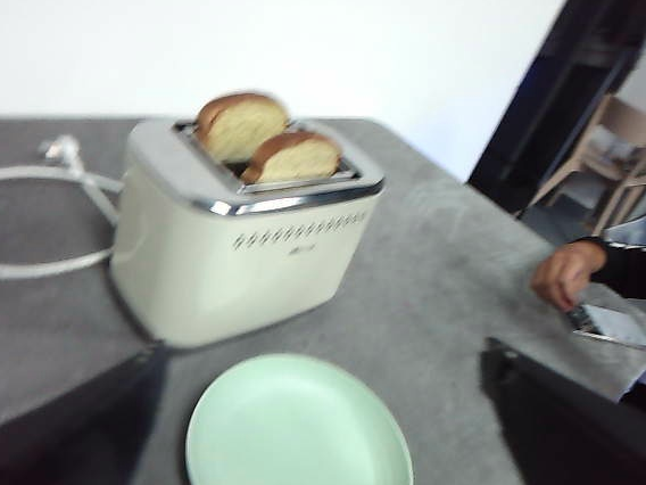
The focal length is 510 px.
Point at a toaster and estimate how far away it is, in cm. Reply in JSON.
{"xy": [239, 253], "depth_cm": 44.6}
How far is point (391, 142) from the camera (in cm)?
118.3
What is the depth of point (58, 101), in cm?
78.5
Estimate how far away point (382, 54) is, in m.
1.167
